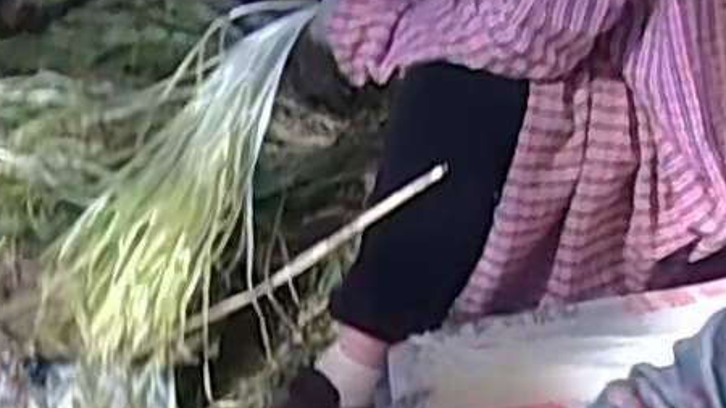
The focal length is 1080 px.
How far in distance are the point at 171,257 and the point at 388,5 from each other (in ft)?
1.226

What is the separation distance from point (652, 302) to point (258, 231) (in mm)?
536

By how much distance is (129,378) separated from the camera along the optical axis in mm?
1217

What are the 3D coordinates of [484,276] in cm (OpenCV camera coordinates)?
(12.7, 7.6, 112.0)

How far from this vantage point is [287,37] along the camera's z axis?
126.7 cm

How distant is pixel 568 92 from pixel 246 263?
492mm

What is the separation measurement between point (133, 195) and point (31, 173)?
6.86 inches

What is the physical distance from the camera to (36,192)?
4.584 ft

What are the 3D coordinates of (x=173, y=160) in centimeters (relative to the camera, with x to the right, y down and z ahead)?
(-23.0, -5.3, 131.0)

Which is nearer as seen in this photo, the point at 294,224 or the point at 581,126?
the point at 581,126

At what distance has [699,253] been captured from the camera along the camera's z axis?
45.76 inches

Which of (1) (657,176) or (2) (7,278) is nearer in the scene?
(1) (657,176)

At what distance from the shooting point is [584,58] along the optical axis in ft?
3.447

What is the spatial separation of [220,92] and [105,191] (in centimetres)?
20.5

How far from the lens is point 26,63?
5.787ft

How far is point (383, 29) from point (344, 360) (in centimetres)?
36.2

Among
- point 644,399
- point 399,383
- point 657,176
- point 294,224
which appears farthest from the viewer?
point 294,224

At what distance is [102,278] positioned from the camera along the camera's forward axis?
129.2cm

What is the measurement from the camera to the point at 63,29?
1793mm

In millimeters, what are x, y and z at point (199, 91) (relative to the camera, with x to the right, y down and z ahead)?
(-202, -139, 1329)

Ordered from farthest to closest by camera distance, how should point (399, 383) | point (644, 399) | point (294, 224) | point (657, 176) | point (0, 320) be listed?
point (294, 224) > point (0, 320) > point (657, 176) > point (399, 383) > point (644, 399)

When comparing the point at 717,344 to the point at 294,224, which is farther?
the point at 294,224

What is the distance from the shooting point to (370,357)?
3.785 ft
